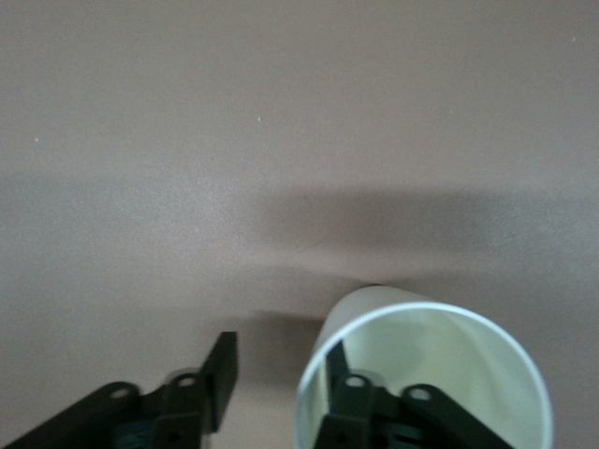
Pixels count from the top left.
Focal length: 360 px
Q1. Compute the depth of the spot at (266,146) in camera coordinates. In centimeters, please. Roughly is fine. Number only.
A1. 19

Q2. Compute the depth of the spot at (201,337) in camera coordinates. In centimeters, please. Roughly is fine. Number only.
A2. 20

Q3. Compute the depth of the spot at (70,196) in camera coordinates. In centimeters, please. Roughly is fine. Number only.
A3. 20

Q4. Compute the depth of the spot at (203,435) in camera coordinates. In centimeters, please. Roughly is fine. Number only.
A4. 9

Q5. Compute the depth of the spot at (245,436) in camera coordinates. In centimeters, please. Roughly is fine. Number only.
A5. 20

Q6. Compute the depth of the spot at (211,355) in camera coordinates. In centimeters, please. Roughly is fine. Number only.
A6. 14

